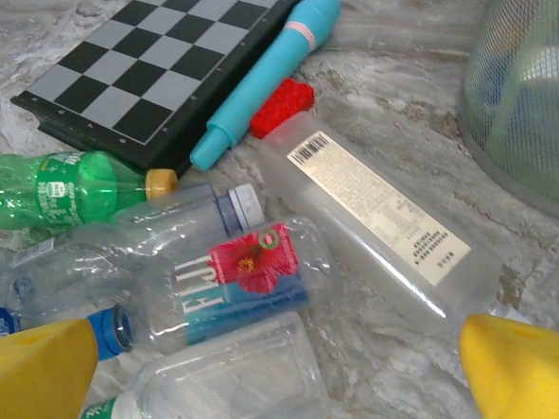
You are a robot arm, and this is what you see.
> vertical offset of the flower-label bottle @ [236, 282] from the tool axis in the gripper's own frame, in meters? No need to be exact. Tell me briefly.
Shift 0.07 m down.
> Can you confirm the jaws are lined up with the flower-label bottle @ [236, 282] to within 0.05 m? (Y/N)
N
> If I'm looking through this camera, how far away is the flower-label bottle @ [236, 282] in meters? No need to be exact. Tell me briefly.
Somewhere near 0.22 m.
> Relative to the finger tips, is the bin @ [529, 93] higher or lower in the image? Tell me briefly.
In the image, the bin @ [529, 93] appears higher than the finger tips.
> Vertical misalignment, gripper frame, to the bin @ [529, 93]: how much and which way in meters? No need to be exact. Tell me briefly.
Offset is 0.03 m up.
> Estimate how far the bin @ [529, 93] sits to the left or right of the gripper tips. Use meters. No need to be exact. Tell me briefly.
Should be 0.16 m to the right.
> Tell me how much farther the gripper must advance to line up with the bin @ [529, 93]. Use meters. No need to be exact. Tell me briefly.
0.16 m more.
